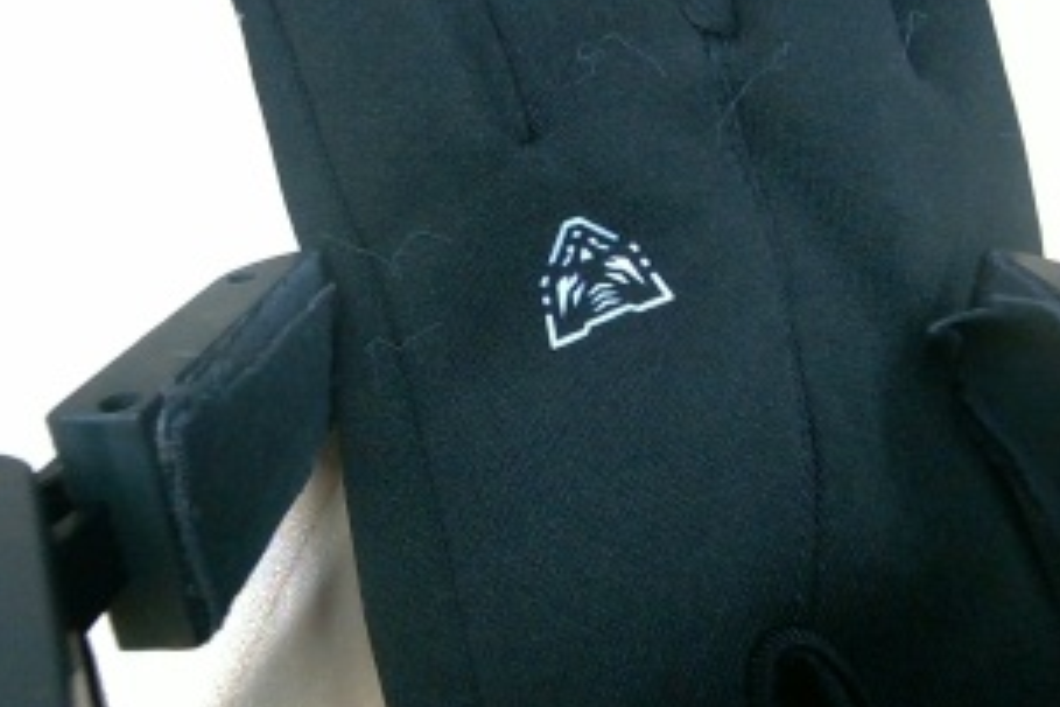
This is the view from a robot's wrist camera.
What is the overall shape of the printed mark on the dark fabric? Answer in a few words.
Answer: Roughly a triangle
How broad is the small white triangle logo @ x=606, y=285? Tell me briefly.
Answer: Just about 14 mm.
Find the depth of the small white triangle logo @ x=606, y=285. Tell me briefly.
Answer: It's roughly 98 mm from the lens.
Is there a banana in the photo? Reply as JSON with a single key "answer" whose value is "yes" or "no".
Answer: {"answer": "no"}
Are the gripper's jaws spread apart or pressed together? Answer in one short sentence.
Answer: The gripper's jaws are spread apart.
